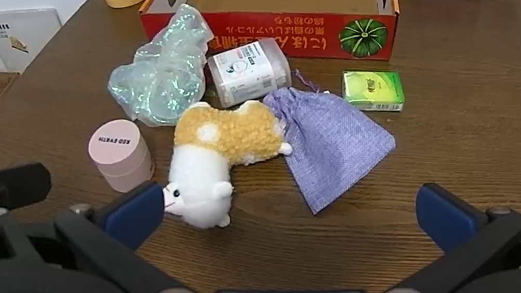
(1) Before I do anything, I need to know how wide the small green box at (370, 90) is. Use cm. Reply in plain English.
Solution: To grasp the small green box at (370, 90), the gripper must open about 6.7 centimetres.
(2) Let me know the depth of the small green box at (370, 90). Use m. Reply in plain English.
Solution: From the viewpoint of this photo, the small green box at (370, 90) is 0.420 metres away.
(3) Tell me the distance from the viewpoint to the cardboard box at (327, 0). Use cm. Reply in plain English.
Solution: Along the camera's viewing axis, the cardboard box at (327, 0) is 60.1 centimetres out.
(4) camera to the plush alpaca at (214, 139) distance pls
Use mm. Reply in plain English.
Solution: In this image, the depth of the plush alpaca at (214, 139) is roughly 337 millimetres.
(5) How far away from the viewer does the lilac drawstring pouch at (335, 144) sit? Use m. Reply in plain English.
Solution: Along the camera's viewing axis, the lilac drawstring pouch at (335, 144) is 0.344 metres out.
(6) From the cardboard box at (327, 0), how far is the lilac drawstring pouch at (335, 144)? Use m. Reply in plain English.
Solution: Measured in 3D, the distance from the cardboard box at (327, 0) to the lilac drawstring pouch at (335, 144) is 0.322 metres.
